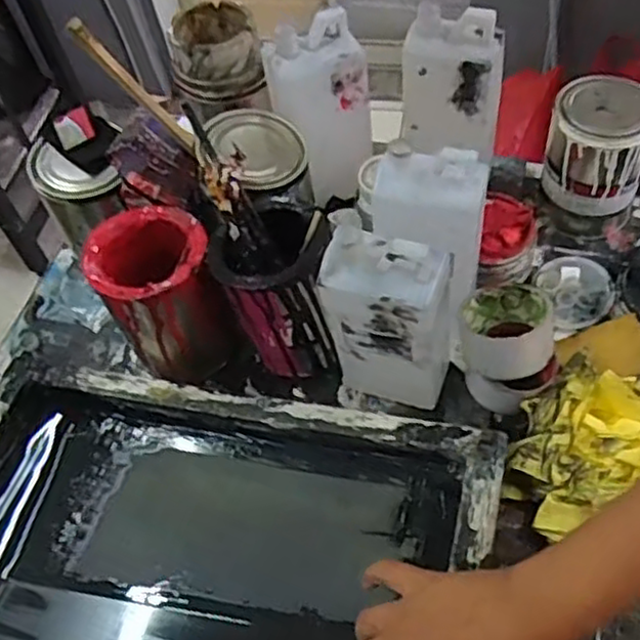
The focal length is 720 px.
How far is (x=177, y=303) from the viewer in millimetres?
657

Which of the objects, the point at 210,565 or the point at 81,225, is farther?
the point at 81,225

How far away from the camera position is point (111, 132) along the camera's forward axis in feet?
2.572

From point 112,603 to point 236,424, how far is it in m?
0.188

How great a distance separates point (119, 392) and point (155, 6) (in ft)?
6.446

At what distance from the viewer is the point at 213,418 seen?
696 mm

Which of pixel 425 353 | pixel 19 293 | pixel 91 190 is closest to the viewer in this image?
pixel 425 353

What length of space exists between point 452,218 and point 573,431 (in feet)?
0.732

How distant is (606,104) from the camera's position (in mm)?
744

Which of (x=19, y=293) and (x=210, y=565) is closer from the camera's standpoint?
(x=210, y=565)

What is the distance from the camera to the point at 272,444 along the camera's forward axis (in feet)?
2.251

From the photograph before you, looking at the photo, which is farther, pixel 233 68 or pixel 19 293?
pixel 19 293

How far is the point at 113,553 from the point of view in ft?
2.156

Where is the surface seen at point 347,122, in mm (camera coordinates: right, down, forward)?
(32, -212, 790)

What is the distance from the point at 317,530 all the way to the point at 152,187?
0.373 metres

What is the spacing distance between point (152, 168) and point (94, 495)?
32.3cm

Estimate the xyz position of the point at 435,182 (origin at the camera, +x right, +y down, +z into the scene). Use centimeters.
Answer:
(9.8, -11.5, 60.6)

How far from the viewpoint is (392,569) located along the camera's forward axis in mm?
496

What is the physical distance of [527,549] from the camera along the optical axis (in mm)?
614

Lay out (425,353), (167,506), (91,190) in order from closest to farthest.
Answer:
(425,353), (167,506), (91,190)

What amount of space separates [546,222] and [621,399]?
11.14 inches

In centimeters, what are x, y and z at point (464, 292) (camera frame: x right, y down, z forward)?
(13.5, -2.5, 66.3)

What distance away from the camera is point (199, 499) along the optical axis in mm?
658
